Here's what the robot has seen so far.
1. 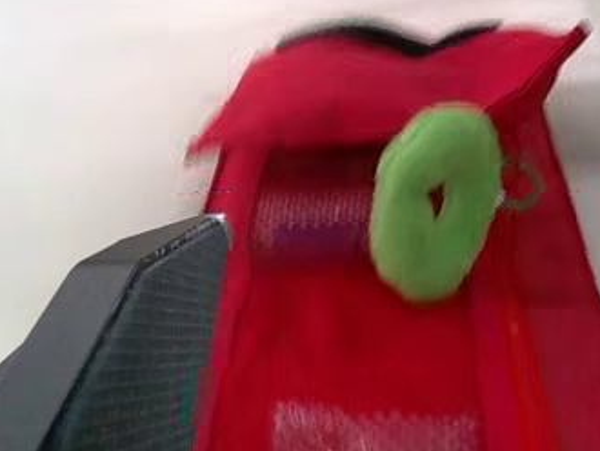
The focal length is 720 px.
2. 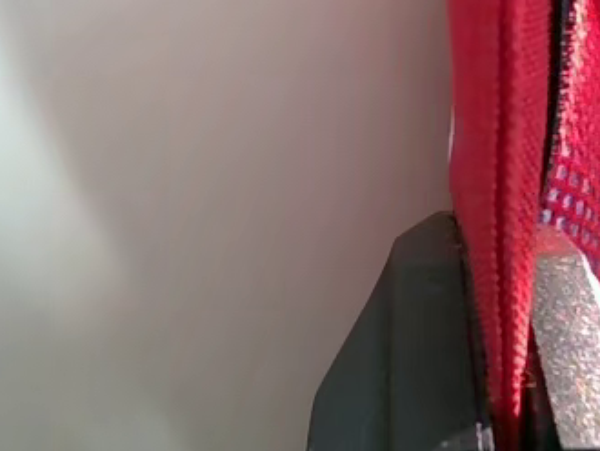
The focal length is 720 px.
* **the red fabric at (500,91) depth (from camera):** 2.4 in
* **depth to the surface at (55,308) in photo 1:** 3.0 in
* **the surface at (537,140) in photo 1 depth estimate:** 13.2 in
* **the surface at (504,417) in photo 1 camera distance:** 9.2 in
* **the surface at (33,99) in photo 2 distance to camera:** 3.3 in
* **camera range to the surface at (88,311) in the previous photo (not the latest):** 2.9 in
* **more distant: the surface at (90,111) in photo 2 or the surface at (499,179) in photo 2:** The surface at (90,111) in photo 2
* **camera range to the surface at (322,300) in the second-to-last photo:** 11.0 in
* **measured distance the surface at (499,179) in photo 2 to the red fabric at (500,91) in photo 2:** 0.3 in
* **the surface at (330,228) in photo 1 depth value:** 11.7 in
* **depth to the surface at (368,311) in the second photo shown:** 2.7 in
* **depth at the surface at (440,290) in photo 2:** 2.7 in
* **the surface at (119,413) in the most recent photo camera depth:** 3.2 in
